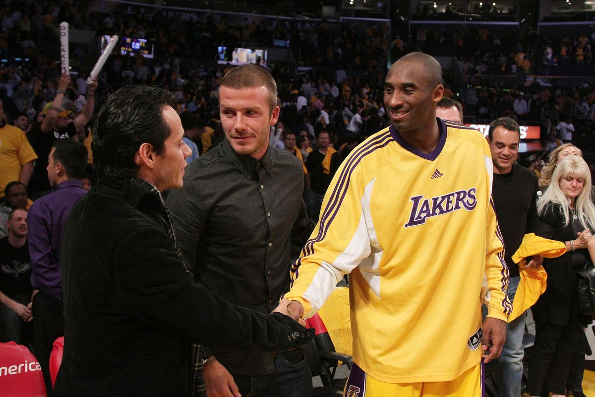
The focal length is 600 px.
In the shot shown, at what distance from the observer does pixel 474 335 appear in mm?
2443

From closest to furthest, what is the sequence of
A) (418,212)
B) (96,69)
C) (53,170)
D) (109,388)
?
(109,388) < (418,212) < (53,170) < (96,69)

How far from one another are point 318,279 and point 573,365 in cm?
355

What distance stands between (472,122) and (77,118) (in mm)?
14417

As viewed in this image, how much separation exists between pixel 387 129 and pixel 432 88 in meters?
0.25

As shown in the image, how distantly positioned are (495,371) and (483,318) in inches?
14.8

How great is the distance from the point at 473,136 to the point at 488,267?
1.87 ft

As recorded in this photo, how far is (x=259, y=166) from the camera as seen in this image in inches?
106

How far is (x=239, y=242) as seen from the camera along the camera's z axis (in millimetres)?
2537

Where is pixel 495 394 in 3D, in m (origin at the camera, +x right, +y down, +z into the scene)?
(1.56, 1.54, 4.73)

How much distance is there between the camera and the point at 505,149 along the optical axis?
162 inches

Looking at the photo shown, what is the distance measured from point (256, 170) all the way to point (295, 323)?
0.94 metres

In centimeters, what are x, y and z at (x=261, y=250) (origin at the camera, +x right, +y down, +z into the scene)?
(-16, 22, 259)

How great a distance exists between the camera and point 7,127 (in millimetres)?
6301

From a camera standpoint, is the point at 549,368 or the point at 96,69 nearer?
the point at 549,368

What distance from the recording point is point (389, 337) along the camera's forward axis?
2.35m

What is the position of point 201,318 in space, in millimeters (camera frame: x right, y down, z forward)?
(-264, 330, 1644)

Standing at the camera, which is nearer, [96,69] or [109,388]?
[109,388]

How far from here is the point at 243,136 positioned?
2.56 meters

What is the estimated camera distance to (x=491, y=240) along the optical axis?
2607 millimetres

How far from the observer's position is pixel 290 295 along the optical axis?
2.18 meters

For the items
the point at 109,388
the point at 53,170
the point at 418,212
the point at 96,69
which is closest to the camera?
the point at 109,388
